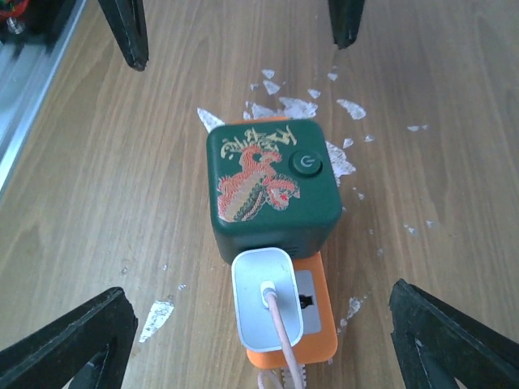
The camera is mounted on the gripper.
How much must you move, and which ways, to put your fingers on the dark green cube (cm)? Answer in JSON. Positive means left and down and forward.
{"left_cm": -0.5, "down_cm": -1.2, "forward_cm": 4.8}
how far ahead along the gripper direction is the white plug at column 268, row 287
Report lengths in cm. Answer in JSON.
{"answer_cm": 3.3}
